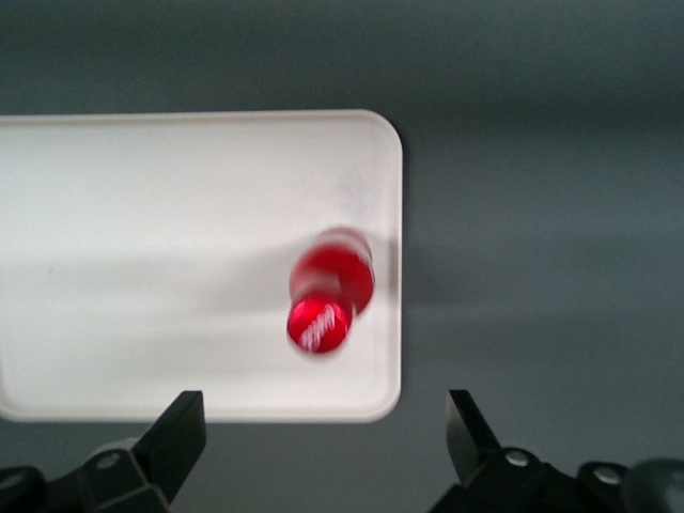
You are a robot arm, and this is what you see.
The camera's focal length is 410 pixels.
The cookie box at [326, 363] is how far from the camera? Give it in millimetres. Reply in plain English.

I'd need a view that shows the cookie box, and this one doesn't.

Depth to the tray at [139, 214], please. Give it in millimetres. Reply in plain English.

The tray at [139, 214] appears at a camera distance of 347 mm.

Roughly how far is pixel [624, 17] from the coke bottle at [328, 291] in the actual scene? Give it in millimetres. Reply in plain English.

The Euclidean distance from pixel [624, 17] to the coke bottle at [328, 291] measures 333 mm.

